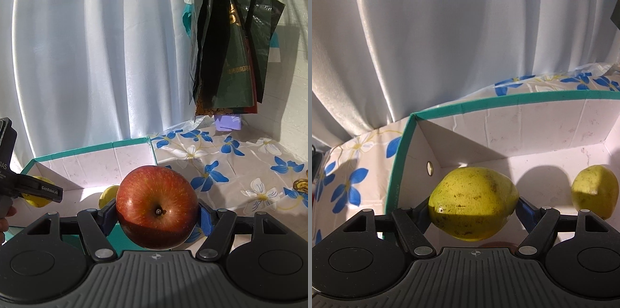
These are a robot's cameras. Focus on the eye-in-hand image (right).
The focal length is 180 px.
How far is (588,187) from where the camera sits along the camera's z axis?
0.15 metres

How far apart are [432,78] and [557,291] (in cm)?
36.1

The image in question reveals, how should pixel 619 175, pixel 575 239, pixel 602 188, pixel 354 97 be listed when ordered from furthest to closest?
1. pixel 354 97
2. pixel 619 175
3. pixel 602 188
4. pixel 575 239

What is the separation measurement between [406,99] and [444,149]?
17.5 centimetres

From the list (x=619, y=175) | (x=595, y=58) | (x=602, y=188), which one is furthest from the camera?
(x=595, y=58)

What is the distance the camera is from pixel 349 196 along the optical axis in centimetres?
26.8

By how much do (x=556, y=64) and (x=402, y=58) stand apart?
1.177 ft

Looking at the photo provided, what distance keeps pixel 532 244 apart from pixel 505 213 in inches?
1.82

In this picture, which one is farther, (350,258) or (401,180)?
(401,180)

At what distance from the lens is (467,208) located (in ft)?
0.34

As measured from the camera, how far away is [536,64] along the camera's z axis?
1.212ft

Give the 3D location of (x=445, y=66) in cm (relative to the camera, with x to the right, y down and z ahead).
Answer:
(-4.3, -17.2, 31.8)

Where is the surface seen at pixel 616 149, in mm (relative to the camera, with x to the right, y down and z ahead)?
(236, -8, 205)

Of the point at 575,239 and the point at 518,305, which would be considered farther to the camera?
the point at 575,239

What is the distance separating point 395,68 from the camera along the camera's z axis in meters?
0.27

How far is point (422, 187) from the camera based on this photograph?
190mm

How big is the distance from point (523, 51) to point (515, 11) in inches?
3.91

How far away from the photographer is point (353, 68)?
9.57 inches

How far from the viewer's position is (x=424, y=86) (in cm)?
33.4

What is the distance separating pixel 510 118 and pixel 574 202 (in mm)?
125

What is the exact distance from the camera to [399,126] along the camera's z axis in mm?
352

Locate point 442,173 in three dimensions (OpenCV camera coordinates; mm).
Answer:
(-35, 28, 261)

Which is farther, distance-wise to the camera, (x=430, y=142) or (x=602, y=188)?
(x=430, y=142)
